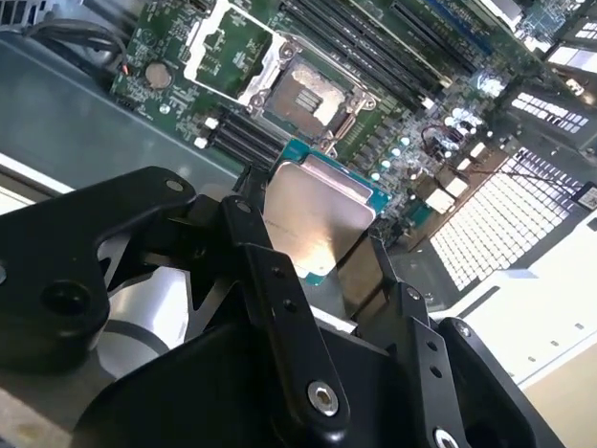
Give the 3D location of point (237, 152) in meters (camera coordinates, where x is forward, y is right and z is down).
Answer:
(0.346, -0.055, -0.065)

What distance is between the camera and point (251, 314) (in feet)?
0.255

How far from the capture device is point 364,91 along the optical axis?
1.051 ft

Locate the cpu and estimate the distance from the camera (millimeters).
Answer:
[314, 221], 140 millimeters

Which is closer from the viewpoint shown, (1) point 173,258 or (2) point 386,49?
(1) point 173,258

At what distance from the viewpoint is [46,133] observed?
272mm

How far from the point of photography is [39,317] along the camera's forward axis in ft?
0.183

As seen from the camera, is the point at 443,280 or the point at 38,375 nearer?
the point at 38,375

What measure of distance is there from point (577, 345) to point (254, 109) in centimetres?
54.7

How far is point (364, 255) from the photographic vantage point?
14.4 cm

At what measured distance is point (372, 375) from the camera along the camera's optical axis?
81 mm

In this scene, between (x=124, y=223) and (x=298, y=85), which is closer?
(x=124, y=223)

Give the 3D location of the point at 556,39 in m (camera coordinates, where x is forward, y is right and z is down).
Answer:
(0.305, 0.210, -0.150)

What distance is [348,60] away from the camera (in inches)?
12.11

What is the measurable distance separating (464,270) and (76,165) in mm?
309

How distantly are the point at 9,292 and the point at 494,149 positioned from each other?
0.360 m

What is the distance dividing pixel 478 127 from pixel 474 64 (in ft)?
0.181

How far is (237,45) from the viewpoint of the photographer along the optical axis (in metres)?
0.302
